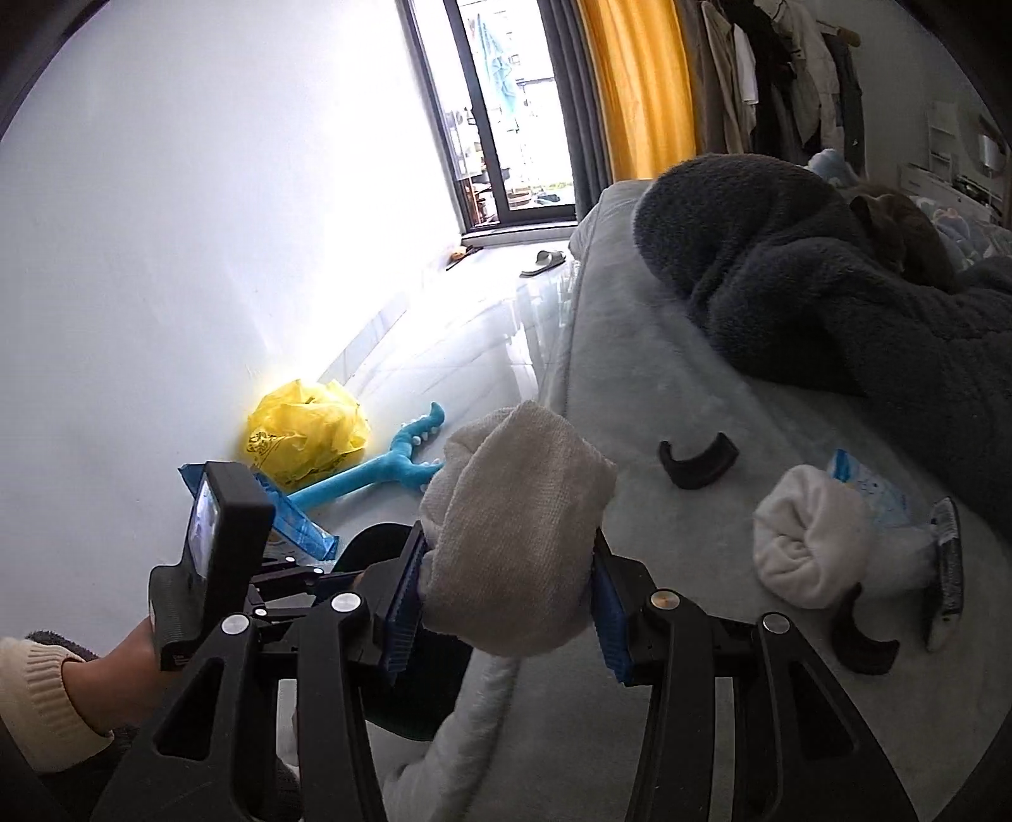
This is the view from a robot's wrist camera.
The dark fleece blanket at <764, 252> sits 8.5 in from the camera.
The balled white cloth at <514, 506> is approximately 1.9 in in width.
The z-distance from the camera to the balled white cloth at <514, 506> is 3.9 in.
